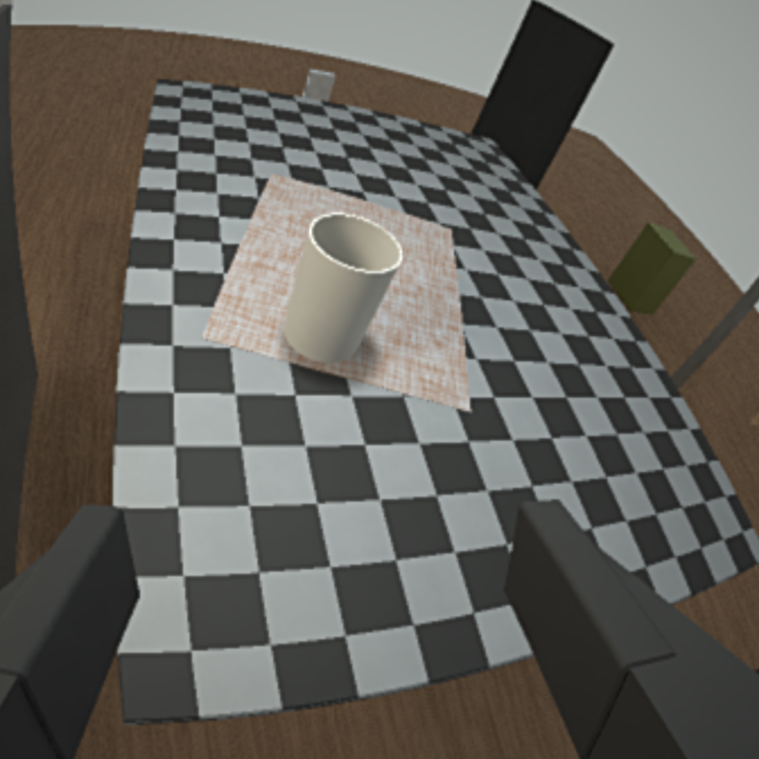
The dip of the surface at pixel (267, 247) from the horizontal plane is 0 deg.
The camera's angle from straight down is 46 deg.
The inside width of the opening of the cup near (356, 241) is 8.5cm.
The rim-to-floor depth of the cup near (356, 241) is 12.0cm.
